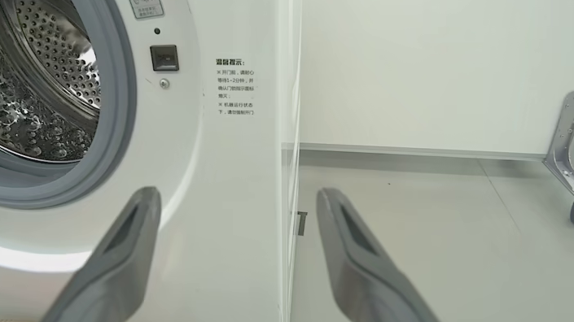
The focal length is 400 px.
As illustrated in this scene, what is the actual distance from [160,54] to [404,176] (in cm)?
83.8

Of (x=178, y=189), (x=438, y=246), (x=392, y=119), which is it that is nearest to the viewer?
(x=178, y=189)

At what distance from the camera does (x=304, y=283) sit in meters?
0.710

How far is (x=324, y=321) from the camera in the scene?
2.121ft

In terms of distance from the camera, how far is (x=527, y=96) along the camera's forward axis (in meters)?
0.912

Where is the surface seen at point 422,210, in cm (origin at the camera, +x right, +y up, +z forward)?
(28.7, -10.7, 91.9)

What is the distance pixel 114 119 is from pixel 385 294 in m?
0.310

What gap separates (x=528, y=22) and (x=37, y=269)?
0.925 m

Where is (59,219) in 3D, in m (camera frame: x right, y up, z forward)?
(-0.245, -0.064, 0.398)

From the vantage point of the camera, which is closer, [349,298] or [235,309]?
[349,298]

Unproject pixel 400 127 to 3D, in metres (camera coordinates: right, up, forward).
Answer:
(0.257, 0.078, 0.979)

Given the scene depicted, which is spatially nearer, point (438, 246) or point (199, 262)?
point (199, 262)

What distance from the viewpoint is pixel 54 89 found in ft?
2.267

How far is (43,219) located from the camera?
398 mm

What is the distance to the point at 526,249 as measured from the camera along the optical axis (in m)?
0.819

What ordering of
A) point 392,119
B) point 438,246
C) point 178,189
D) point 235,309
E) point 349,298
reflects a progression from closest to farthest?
1. point 349,298
2. point 178,189
3. point 235,309
4. point 438,246
5. point 392,119

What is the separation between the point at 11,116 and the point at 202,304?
459mm

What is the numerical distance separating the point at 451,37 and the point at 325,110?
0.292m

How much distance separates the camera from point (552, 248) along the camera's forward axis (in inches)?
32.37

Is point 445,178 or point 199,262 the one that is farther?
point 445,178

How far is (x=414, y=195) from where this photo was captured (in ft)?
3.176

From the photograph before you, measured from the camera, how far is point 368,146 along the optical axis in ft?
3.335

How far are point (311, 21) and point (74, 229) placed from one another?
2.100ft
